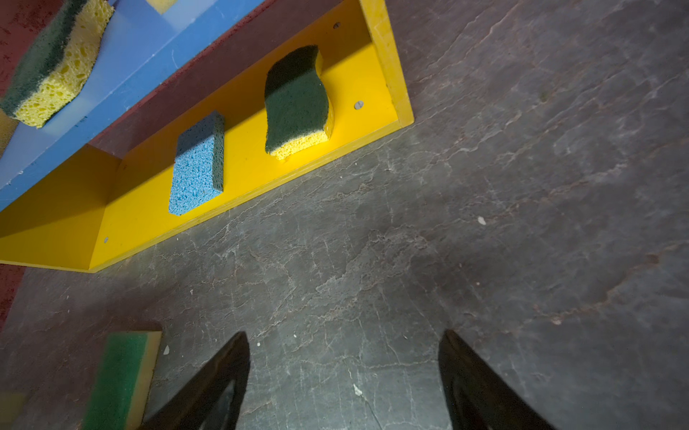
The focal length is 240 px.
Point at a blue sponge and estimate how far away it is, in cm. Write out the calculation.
Position in the image: (197, 173)
Edge pixels: (194, 207), (206, 116)
Apparent size = sqrt((206 - 194)**2 + (207 - 116)**2) = 92 px
Physical size ~ 12.1 cm
Distance from the camera = focal length * physical size / apparent size = 240 * 12.1 / 92 = 31.6 cm
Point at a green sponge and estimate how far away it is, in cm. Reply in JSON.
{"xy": [298, 103], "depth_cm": 23.4}
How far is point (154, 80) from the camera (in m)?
0.147
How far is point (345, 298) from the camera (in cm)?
19.2
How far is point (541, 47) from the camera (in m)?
0.188
